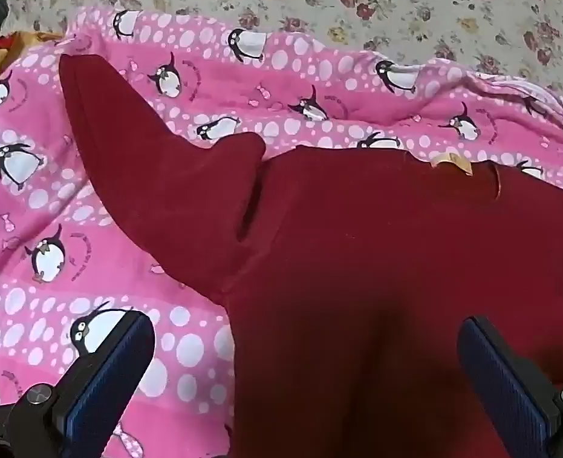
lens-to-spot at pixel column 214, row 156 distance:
298 millimeters
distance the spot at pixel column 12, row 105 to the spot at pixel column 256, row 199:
301 millimeters
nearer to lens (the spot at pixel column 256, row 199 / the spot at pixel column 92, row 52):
the spot at pixel column 256, row 199
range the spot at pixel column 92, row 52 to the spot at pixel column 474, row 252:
507 millimeters
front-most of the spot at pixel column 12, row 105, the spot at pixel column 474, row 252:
the spot at pixel column 474, row 252
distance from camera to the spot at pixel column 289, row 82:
431 millimeters
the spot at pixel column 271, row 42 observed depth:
409 millimeters
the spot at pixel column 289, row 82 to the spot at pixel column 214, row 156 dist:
189 millimeters
